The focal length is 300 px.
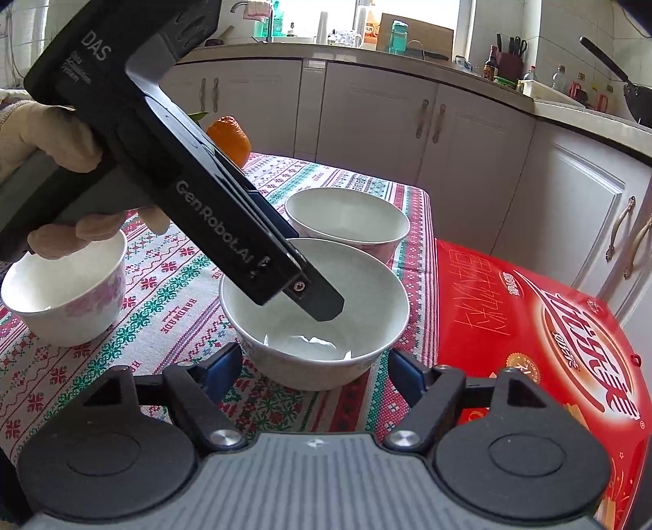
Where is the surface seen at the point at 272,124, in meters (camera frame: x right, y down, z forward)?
(-0.159, -0.572, 1.007)

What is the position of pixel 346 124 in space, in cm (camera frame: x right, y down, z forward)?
(10.6, -53.5, 95.0)

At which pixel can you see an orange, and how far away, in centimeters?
(230,138), 41.5 centimeters

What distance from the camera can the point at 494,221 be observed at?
991mm

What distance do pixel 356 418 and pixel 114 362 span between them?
160 millimetres

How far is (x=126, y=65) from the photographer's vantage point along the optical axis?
71 millimetres

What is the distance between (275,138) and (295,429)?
108.4 centimetres

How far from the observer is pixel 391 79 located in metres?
0.81

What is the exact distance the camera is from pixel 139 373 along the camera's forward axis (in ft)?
0.54

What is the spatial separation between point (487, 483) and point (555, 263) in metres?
0.82

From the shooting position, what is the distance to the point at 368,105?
0.89 meters

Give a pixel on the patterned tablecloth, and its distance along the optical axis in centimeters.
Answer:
(171,294), 22.6 centimeters

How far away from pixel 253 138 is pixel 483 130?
0.84 metres

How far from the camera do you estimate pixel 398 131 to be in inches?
36.14

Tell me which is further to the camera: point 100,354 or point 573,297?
point 573,297

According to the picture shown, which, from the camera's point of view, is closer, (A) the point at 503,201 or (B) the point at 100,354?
(B) the point at 100,354

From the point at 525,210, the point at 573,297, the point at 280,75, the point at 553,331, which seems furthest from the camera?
the point at 280,75

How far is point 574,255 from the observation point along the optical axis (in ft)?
1.68

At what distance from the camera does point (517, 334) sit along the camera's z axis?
0.803 ft
